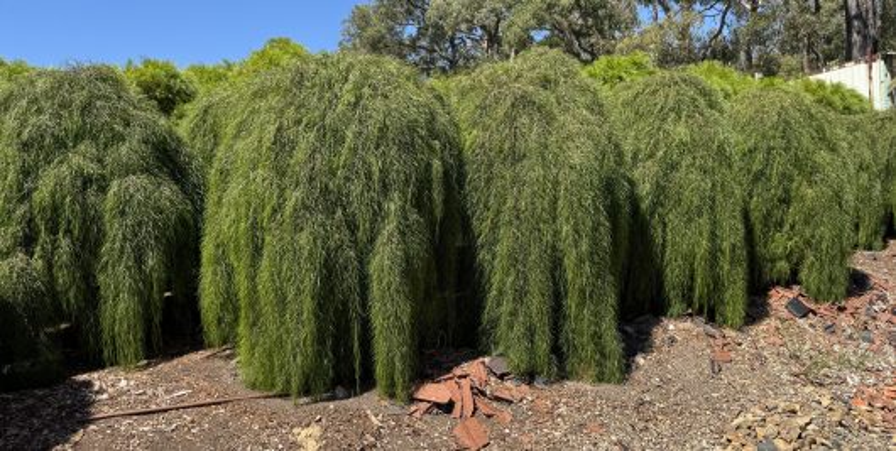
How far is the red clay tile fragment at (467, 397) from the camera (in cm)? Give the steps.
Opposite edges: (466, 377), (468, 417)
Real size ≈ 29.4 cm
Size in the image = √((468 − 466)² + (417 − 377)²) = 40 px
Focal length ≈ 730 px
Depth = focal length × real size ÷ size in the image = 730 × 29.4 ÷ 40 = 536.5 cm
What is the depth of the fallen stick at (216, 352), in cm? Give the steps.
Opposite edges: (201, 356), (232, 349)
Real size ≈ 25.8 cm
Size in the image = √((232 − 201)² + (356 − 349)²) = 32 px
Depth = focal length × real size ÷ size in the image = 730 × 25.8 ÷ 32 = 588.6 cm
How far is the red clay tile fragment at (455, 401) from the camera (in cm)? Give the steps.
Opposite edges: (453, 379), (458, 418)
Real size ≈ 28.8 cm
Size in the image = √((458 − 453)² + (418 − 379)²) = 39 px
Depth = focal length × real size ÷ size in the image = 730 × 28.8 ÷ 39 = 539.1 cm
